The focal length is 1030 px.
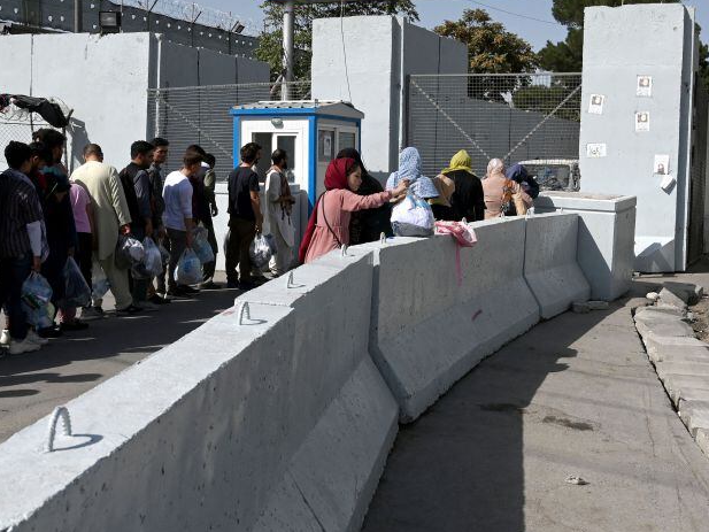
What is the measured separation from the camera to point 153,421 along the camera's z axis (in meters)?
2.52

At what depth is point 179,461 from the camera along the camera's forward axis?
2743 mm

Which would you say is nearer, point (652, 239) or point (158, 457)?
point (158, 457)

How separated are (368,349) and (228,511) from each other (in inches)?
124

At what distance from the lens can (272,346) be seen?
12.4 feet

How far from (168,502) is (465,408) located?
185 inches

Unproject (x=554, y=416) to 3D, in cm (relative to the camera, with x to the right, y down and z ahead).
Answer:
(140, 105, 710)

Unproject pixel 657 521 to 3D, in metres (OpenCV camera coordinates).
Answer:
(1.55, 1.30, 5.16)

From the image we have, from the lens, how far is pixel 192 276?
12.4 meters

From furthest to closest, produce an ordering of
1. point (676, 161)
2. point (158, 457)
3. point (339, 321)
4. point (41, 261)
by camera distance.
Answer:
point (676, 161) → point (41, 261) → point (339, 321) → point (158, 457)

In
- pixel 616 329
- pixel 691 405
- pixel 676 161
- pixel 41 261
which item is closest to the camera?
pixel 691 405

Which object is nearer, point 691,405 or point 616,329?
point 691,405

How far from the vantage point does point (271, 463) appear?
12.5 ft

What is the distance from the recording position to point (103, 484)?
2.24 meters

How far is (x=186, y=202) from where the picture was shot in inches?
482

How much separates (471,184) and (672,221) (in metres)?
6.52

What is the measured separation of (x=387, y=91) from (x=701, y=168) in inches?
240

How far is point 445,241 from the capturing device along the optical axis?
7896 millimetres

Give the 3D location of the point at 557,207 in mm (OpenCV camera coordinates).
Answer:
(2710, -781, 13488)

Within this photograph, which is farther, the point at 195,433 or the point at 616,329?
the point at 616,329

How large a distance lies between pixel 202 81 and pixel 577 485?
16622 millimetres

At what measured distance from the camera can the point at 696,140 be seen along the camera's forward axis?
17.6m

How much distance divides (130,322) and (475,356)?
4.03 metres
